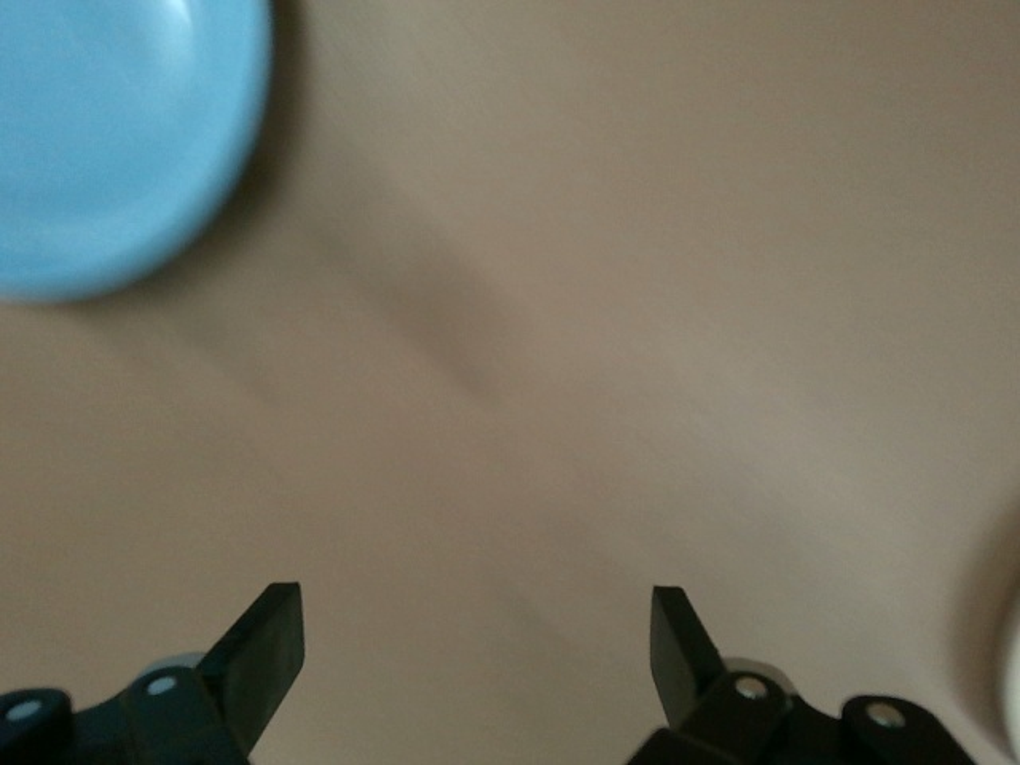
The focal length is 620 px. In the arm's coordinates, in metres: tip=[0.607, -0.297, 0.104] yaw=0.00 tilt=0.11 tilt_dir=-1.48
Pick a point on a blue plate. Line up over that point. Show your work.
Blue plate: at (133, 99)
Spot straight below the gripper: (488, 483)
Offset right in the image ≈ -0.129 m
Offset up in the image ≈ 0.157 m
Image right, in the arm's axes = (cos(yaw), sin(yaw)) = (cos(0.00), sin(0.00)) = (1.000, 0.000)
Image up, in the arm's axes = (-sin(yaw), cos(yaw)) = (0.000, 1.000)
Move = offset right · image right + offset up · image up = -0.129 · (1.000, 0.000) + 0.157 · (0.000, 1.000) = (-0.129, 0.157) m
Target = tip + move = (0.607, -0.297) + (-0.129, 0.157) = (0.478, -0.140) m
Distance to move = √((-0.129)² + 0.157²) = 0.203 m
Lined up before the move (within 0.02 m)? 0.203 ≥ 0.02, so no
